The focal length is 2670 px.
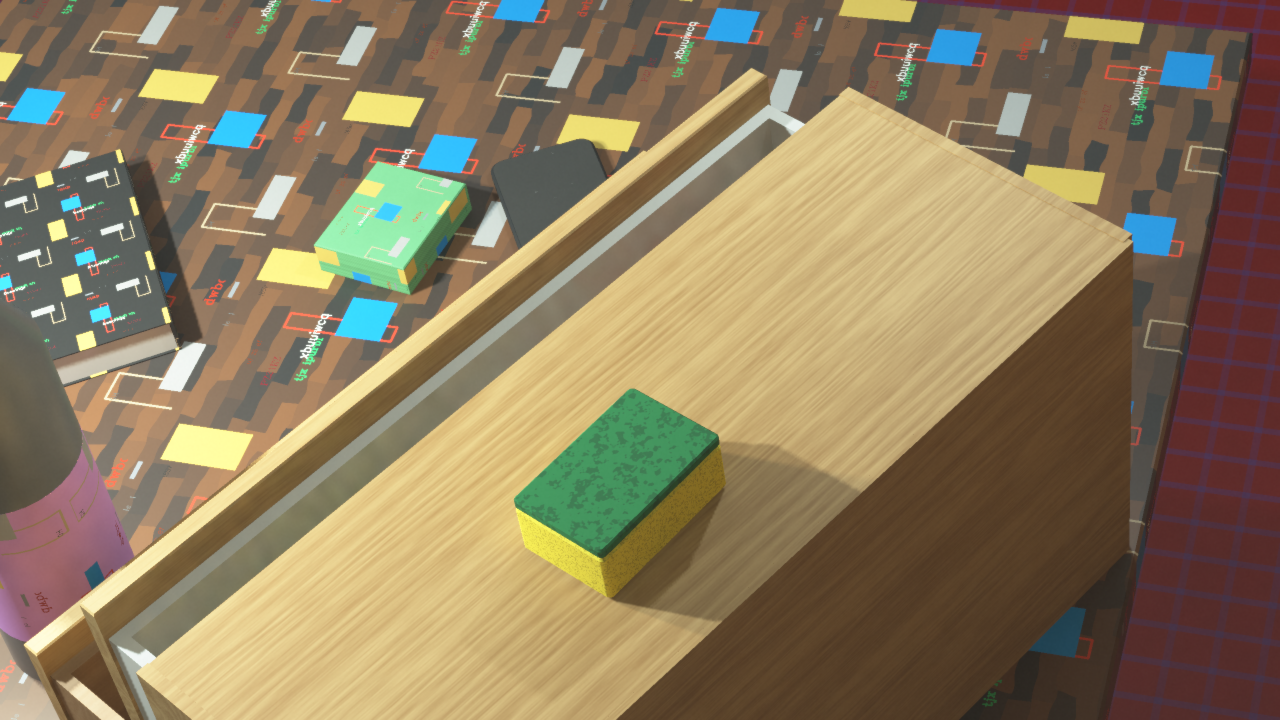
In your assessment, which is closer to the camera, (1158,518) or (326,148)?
(326,148)

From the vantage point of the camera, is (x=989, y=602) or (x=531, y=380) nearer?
(x=531, y=380)

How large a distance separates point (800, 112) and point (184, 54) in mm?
462

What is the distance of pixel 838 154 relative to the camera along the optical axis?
4.671 ft

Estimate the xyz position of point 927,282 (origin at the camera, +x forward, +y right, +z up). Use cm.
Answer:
(135.1, 14.5, 3.9)

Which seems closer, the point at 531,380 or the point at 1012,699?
the point at 531,380

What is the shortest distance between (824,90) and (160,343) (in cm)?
48.1

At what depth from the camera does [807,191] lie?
4.617ft

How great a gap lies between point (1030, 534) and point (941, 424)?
0.160 meters

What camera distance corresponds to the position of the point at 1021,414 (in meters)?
1.349

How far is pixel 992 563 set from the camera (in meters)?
1.405

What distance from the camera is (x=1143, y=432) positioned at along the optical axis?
1.590 meters

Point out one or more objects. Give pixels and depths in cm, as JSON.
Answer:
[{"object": "sponge", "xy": [620, 492], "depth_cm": 123.3}]

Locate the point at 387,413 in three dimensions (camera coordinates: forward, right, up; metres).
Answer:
(1.377, -0.130, -0.028)

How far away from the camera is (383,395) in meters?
1.368

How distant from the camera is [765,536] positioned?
125.2cm

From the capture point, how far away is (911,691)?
1.405 metres

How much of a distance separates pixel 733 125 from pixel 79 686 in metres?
0.470
